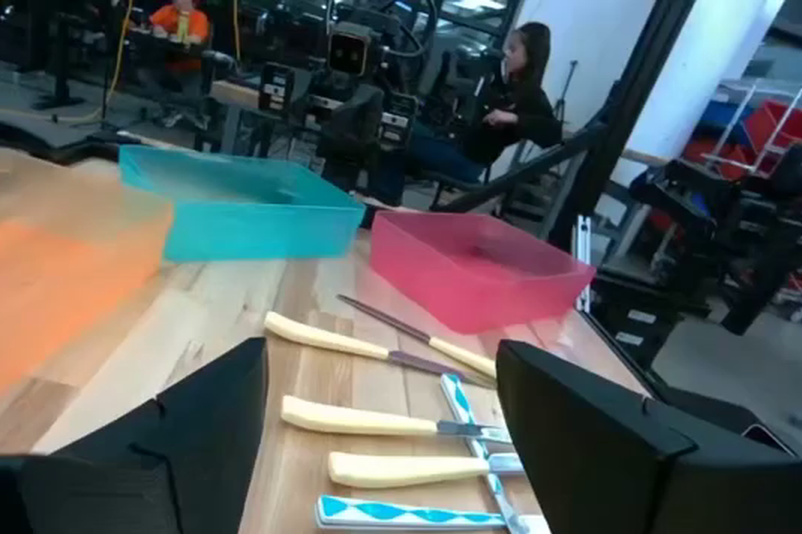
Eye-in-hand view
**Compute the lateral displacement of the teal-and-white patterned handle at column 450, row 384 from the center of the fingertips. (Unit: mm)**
Right: 82 mm.

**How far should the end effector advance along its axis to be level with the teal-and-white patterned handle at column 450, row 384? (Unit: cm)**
24.8 cm.

